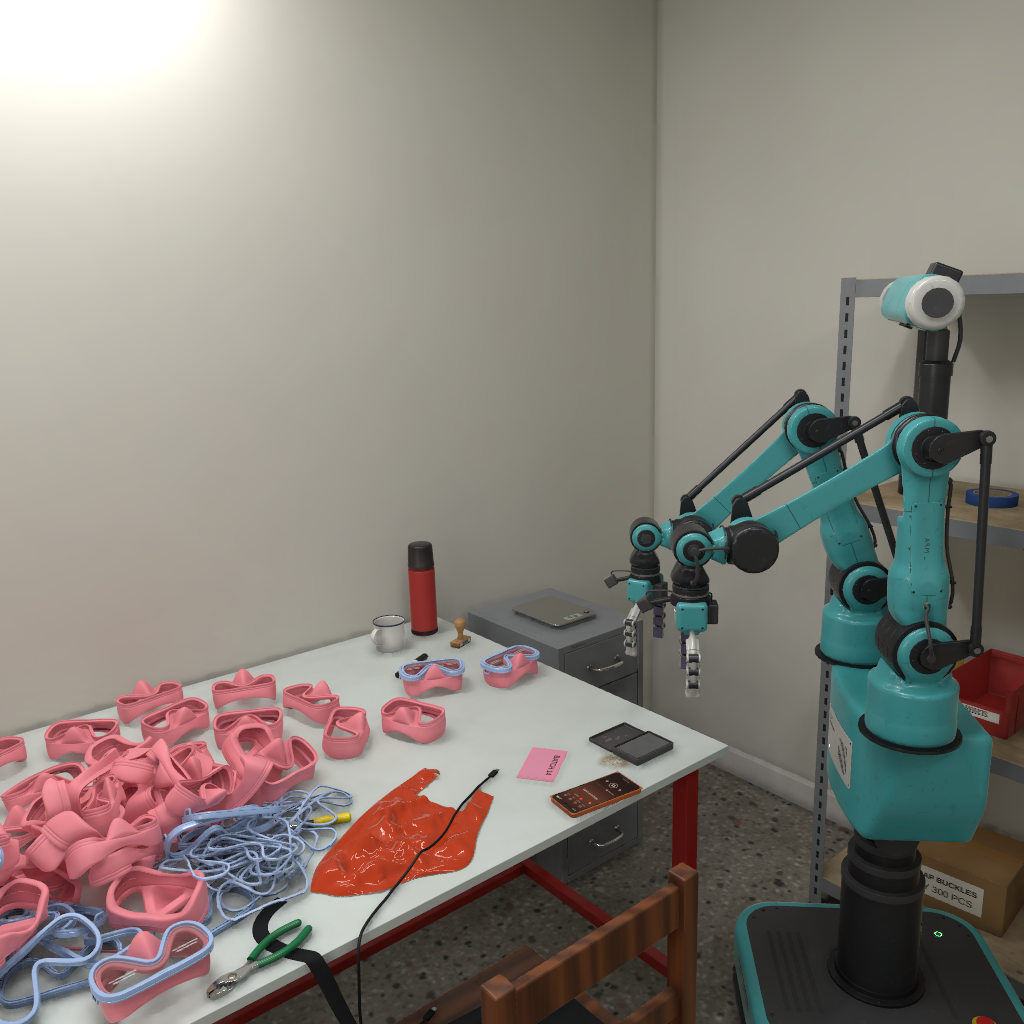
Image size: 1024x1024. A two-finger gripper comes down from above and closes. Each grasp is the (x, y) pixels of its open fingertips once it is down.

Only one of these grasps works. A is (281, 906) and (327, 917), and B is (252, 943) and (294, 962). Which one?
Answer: B

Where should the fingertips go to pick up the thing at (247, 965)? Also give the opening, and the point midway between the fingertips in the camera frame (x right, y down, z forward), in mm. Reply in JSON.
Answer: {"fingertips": [[250, 945], [289, 965]], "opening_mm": 81, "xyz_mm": [-353, 646, 1305]}

